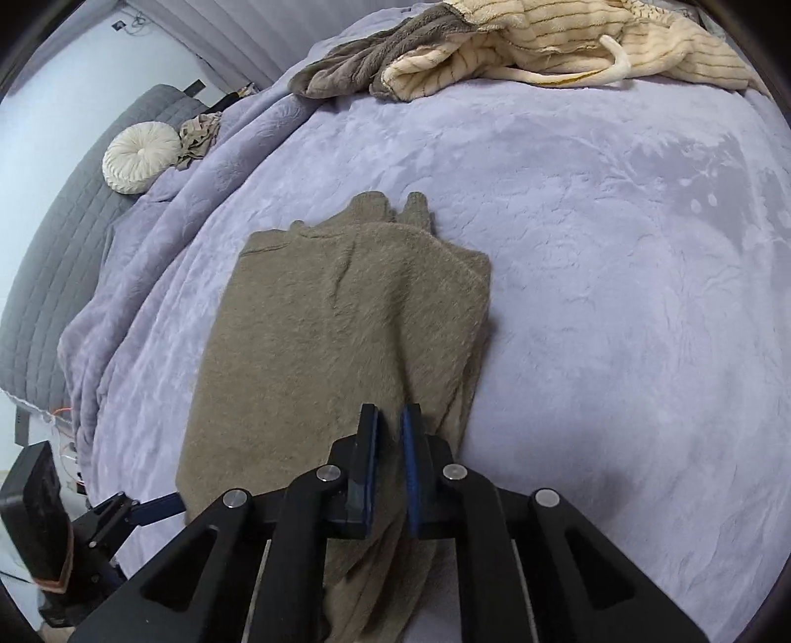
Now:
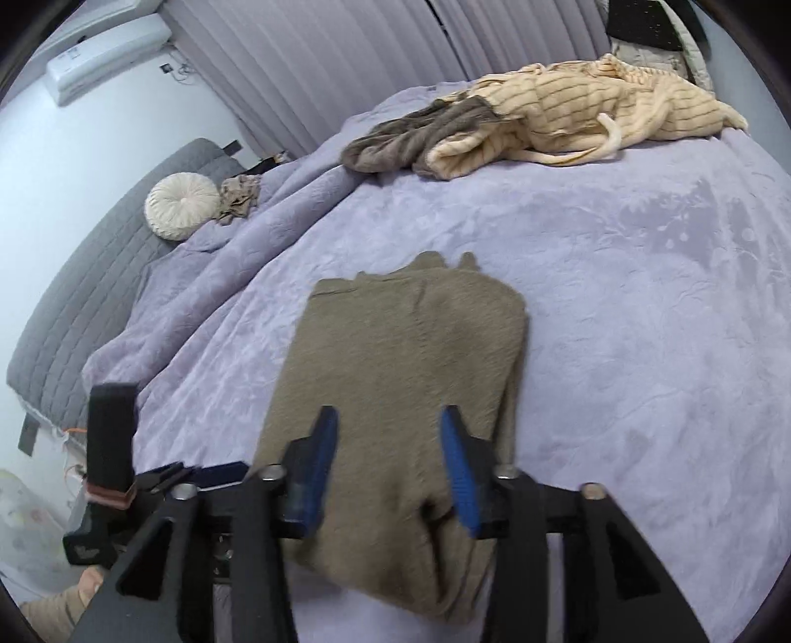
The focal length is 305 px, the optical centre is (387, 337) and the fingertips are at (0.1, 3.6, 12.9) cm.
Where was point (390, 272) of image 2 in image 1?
[325, 221]
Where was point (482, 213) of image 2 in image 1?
[445, 140]
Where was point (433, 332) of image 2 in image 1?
[363, 312]
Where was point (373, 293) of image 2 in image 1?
[301, 254]
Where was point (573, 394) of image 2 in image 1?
[548, 403]
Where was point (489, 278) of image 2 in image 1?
[436, 239]
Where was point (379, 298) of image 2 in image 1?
[306, 261]
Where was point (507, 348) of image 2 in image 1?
[460, 337]
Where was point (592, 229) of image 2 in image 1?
[592, 168]
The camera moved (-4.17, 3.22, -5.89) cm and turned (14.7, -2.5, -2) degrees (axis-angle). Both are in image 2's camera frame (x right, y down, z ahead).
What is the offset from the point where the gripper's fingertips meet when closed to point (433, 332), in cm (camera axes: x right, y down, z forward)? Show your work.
In image 1: (363, 312)
Lens distortion: small
Corrected for the turn = (363, 312) rotated by (-14.7, 2.5, 2) degrees = (376, 390)
Shift in y = 390 − 332 = 58 px
Pixels from centre = 390 − 337 = 53 px
Depth = (focal length × move down − pixels from centre × move ahead) / shift = (305 × 3.22 − 53 × (-5.89)) / 58 = (982.1 − (-312.17)) / 58 = 1294.27 / 58 = 22.3 cm
Right of the camera = (x − centre x) × depth / focal length = (433 − 387) × 22.3 / 305 = 3.4 cm
Down from the camera = (y − centre y) × depth / focal length = (332 − 337) × 22.3 / 305 = -0.4 cm
From the fingertips = (right, down, depth) − fingertips = (3.4, -0.4, 22.3) − (0.1, 3.6, 12.9) = (3.3, -4.0, 9.4) cm
Between the fingers? no
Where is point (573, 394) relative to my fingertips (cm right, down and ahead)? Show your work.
In image 1: (548, 403)
Lens distortion: large, but it mostly cancels out here
Corrected for the turn = (548, 403) rotated by (-14.7, 2.5, 2) degrees = (579, 502)
Shift in y = 502 − 394 = 108 px
Pixels from centre = 502 − 337 = 165 px
Depth = (focal length × move down − pixels from centre × move ahead) / shift = (305 × 3.22 − 165 × (-5.89)) / 108 = (982.1 − (-971.85)) / 108 = 1953.95 / 108 = 18.1 cm
Right of the camera ≈ 13.0 cm
Down from the camera ≈ 4.0 cm
From the fingertips = (right, down, depth) − fingertips = (13.0, 4.0, 18.1) − (0.1, 3.6, 12.9) = (12.9, 0.4, 5.2) cm
Between the fingers? no
